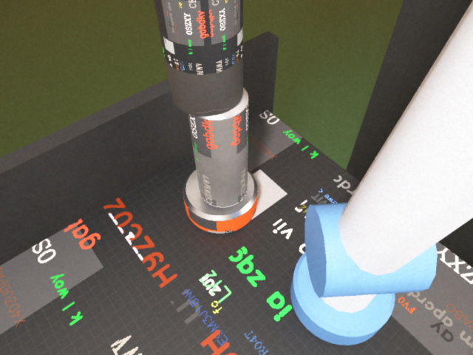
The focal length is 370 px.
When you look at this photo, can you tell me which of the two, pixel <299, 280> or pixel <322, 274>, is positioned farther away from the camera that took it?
Pixel <299, 280> is deeper.
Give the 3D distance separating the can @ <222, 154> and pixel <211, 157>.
roughly 11 millimeters
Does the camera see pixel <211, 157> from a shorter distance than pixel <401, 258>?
no
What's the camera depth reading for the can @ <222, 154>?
Approximately 333 millimeters.
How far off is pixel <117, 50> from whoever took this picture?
1934 millimeters, roughly.
